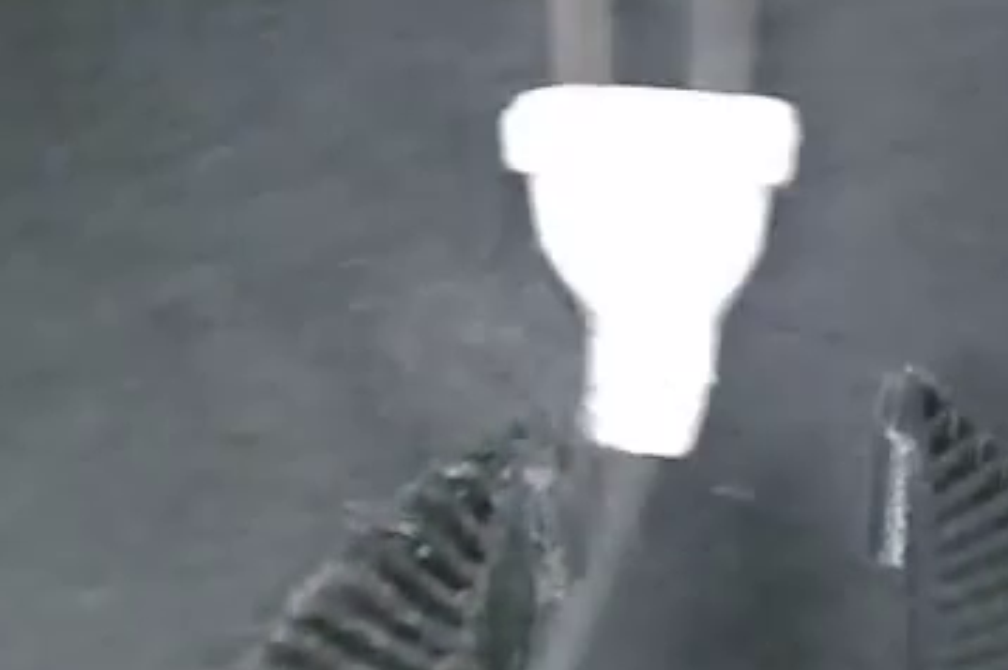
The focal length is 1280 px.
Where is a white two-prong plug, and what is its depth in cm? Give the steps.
Location: (657, 181)
Edges: (501, 151), (764, 235)
Size in the image = √((764 − 501)² + (235 − 151)²) = 276 px
Real size ≈ 2.9 cm
Depth = focal length × real size / size in the image = 1280 × 2.9 / 276 = 13.4 cm
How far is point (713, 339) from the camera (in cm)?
13.9
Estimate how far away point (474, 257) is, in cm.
13.4
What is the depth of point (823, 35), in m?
0.132
